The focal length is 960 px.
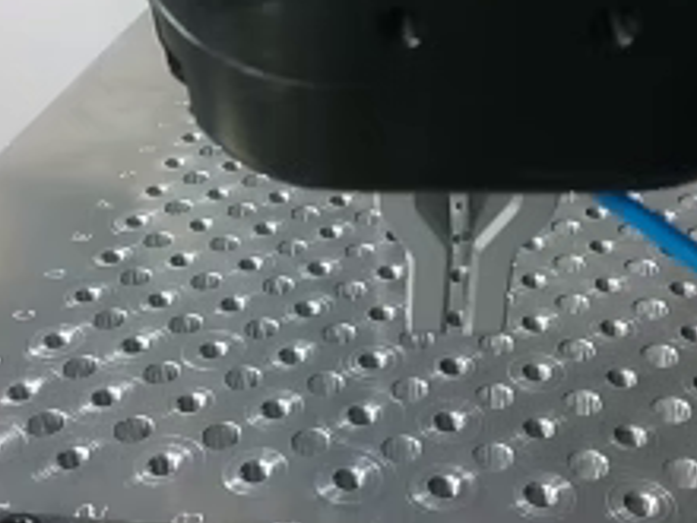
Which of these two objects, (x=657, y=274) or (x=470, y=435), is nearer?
(x=470, y=435)

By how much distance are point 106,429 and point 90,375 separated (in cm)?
2.1

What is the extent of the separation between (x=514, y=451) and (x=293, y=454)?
0.159 ft

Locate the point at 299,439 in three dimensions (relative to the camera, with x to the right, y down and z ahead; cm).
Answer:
(-1.1, 3.9, 21.4)

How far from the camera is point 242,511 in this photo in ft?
0.644

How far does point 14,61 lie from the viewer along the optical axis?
4.591 feet

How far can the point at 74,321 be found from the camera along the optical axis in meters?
0.254

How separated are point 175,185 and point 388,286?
0.091 meters

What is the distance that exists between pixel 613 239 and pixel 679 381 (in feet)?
0.215

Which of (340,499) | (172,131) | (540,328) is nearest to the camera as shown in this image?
(340,499)

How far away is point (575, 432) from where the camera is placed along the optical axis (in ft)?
0.698

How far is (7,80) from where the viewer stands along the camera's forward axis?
4.656 ft

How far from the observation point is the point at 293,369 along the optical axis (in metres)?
0.234

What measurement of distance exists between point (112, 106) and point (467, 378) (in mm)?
206

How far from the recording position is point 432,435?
213 mm

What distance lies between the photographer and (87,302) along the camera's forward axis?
0.261 m

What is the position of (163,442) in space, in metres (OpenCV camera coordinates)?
(-0.041, 0.040, 0.215)

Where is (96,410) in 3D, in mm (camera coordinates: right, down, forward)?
(-58, 34, 224)

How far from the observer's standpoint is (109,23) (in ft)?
4.419

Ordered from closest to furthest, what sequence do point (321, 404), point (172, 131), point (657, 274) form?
1. point (321, 404)
2. point (657, 274)
3. point (172, 131)

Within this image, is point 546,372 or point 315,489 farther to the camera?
point 546,372

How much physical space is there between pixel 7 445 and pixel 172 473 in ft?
0.126

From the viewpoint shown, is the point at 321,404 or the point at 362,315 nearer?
the point at 321,404
